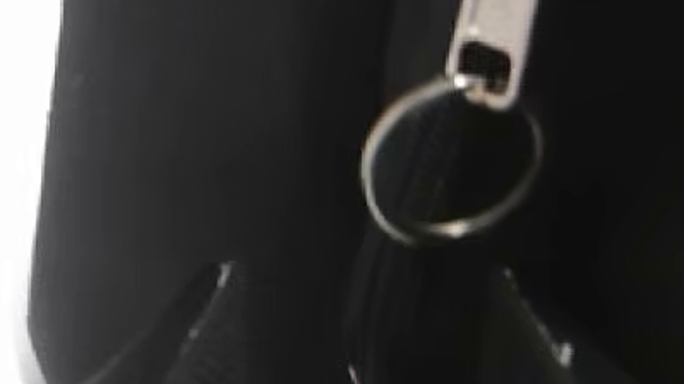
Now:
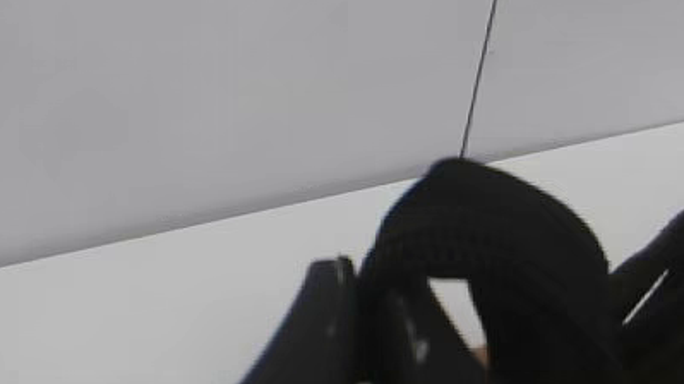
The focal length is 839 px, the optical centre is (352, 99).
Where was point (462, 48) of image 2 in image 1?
out of view
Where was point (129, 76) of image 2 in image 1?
out of view
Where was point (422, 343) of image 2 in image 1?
on the gripper
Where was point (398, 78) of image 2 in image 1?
out of view
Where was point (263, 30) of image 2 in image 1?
out of view
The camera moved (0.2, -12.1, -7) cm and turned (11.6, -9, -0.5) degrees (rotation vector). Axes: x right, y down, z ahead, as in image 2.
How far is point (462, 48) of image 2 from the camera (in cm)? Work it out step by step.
In image 1: out of view, so can't triangulate
Estimated depth ≈ 63.5 cm
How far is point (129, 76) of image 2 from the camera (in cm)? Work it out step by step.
In image 1: out of view, so can't triangulate
Estimated depth ≈ 51.1 cm
